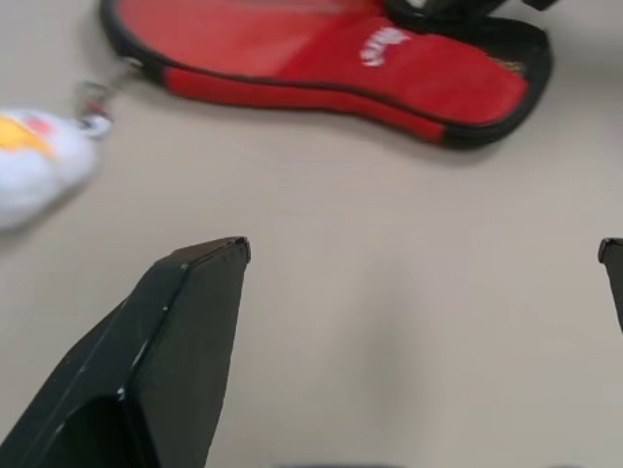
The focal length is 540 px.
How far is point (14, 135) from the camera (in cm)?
20.1
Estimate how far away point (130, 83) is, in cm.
27.4
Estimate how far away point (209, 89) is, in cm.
26.4
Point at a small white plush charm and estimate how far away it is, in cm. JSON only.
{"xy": [15, 160], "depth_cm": 19.8}
